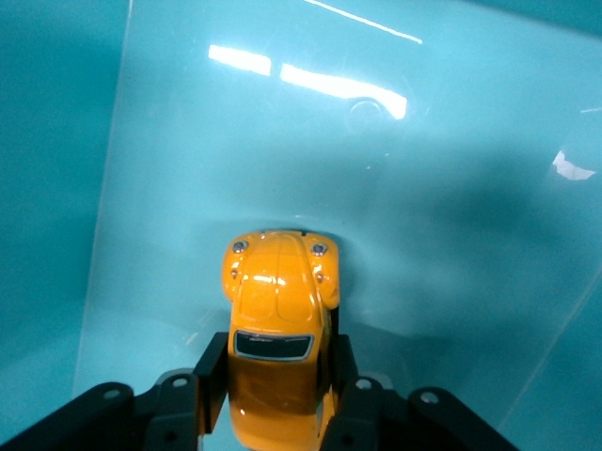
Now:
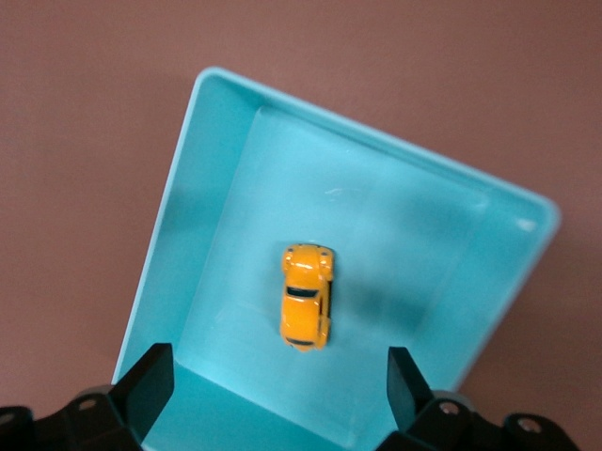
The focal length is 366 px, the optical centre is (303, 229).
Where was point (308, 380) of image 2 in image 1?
out of view
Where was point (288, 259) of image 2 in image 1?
[235, 268]
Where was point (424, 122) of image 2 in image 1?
out of view
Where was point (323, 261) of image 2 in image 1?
[316, 267]
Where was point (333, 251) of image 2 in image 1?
[338, 239]
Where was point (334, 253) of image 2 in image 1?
[341, 243]
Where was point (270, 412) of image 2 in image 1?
out of view
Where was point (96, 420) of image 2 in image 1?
on the gripper
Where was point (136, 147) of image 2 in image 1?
out of view
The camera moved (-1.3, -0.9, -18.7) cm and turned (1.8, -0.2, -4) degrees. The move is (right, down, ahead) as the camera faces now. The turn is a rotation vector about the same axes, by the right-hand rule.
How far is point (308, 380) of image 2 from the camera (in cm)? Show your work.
Same point in image 1: out of view, so can't triangulate
Depth ≈ 38.2 cm
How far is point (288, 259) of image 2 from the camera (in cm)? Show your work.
Same point in image 1: (235, 268)
Lens distortion: small
Corrected for the turn = (235, 268) rotated by (-1.8, 0.2, 4) degrees = (233, 275)
Shift in x = 233 − 288 = -55 px
Pixels from centre = 233 − 303 = -70 px
Depth = (focal length × move right − pixels from centre × move ahead) ÷ shift = (366 × (-1.3) − (-70) × (-18.7)) ÷ (-55) = (-475.8 − 1309) ÷ (-55) = -1784.8 ÷ (-55) = 32.5 cm
